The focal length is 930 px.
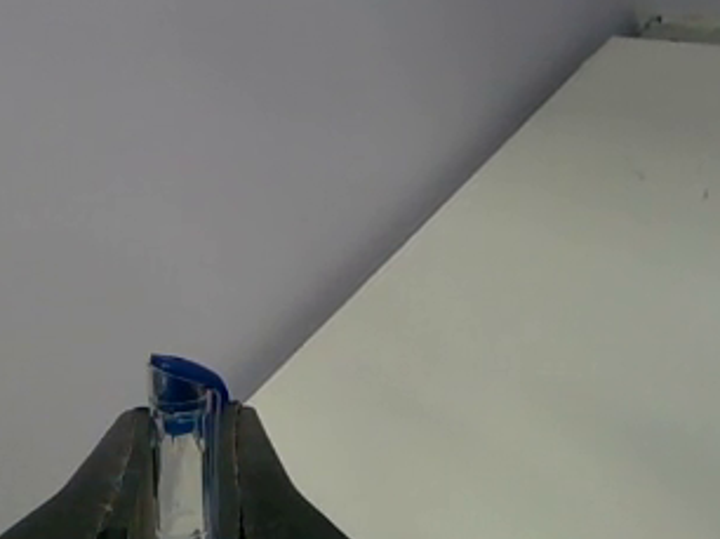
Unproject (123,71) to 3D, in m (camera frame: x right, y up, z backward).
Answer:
(-0.150, 0.125, -0.581)

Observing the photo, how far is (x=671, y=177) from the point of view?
0.63m

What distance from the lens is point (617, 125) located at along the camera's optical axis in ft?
2.29

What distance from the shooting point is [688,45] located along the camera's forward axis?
0.73 meters

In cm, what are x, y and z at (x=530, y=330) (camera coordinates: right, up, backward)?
(10.3, -3.8, -59.1)

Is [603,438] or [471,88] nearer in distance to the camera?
[603,438]

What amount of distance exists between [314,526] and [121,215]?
53.6 centimetres

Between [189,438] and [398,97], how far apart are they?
0.59m

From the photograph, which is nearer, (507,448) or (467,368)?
(507,448)

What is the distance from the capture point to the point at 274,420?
640 millimetres

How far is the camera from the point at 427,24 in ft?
2.31

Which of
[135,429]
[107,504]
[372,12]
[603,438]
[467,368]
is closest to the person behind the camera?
[107,504]

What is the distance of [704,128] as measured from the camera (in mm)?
651

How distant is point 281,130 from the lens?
2.161 feet

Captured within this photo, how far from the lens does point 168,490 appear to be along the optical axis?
14.2cm

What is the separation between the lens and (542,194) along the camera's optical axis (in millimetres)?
682

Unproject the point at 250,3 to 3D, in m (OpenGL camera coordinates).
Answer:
(-0.073, 0.176, -0.619)

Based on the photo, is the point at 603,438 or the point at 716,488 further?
the point at 603,438

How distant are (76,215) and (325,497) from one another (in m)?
0.24

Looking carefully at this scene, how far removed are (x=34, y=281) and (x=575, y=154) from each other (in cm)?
39.0

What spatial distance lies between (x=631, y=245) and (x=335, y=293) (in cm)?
22.2

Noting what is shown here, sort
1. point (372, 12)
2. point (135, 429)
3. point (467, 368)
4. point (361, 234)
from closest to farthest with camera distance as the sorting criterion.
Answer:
point (135, 429)
point (467, 368)
point (372, 12)
point (361, 234)

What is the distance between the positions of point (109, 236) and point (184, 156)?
0.243 ft
